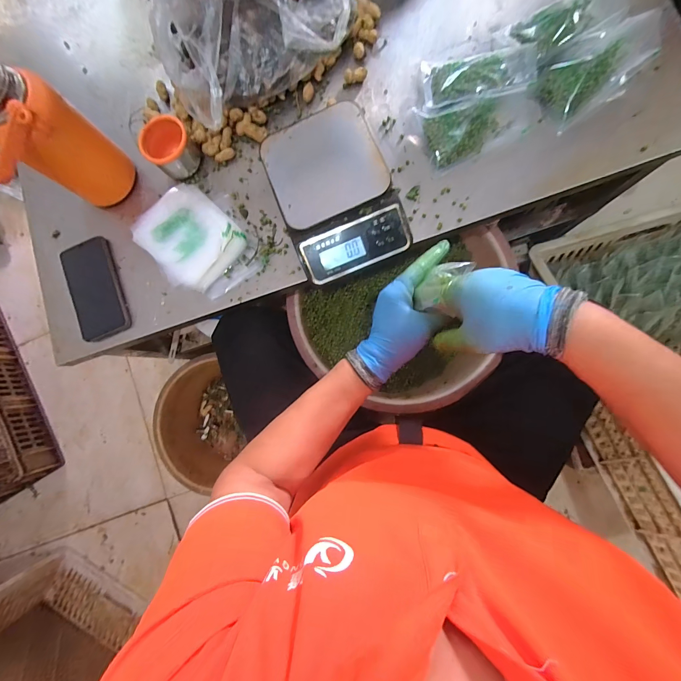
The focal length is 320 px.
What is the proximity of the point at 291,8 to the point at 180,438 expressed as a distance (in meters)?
0.920

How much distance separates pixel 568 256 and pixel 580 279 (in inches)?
2.40

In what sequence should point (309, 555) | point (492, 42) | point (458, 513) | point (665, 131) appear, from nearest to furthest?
point (309, 555) < point (458, 513) < point (665, 131) < point (492, 42)

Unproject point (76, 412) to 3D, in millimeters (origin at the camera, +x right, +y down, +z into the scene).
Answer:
(-846, 231, 1024)

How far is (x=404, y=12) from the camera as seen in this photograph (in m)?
0.497

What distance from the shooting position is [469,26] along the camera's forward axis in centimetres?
47.7

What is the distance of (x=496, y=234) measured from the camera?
0.511 meters

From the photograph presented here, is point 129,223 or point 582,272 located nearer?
point 129,223

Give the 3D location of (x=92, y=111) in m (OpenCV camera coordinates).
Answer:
(-0.423, -0.390, 0.545)

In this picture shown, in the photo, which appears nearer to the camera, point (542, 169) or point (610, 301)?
point (542, 169)

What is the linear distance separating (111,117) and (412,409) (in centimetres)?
69.9

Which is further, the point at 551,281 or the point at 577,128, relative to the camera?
the point at 551,281

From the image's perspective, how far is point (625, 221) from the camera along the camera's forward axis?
1.937 feet

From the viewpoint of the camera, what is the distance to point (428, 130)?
444mm

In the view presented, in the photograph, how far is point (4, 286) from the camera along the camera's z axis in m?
1.108

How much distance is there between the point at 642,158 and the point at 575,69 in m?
0.143

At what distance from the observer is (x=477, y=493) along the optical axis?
29.1 centimetres

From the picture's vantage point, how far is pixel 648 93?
1.395 feet

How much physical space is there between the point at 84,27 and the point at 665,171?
52.11 inches

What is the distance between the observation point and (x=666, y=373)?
0.740 ft

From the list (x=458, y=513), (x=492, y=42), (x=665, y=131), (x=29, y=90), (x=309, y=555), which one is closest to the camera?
(x=309, y=555)

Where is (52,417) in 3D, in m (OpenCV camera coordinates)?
(-0.925, 0.246, 1.024)

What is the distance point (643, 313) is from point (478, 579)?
62.0 cm
